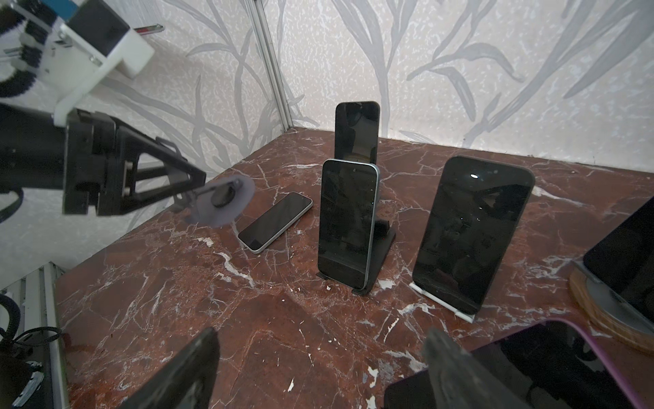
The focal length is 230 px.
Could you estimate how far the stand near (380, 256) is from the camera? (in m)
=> Approx. 0.333m
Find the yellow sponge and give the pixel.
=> No yellow sponge visible
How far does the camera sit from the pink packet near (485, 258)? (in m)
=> Not in this picture
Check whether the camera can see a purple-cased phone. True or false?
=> True
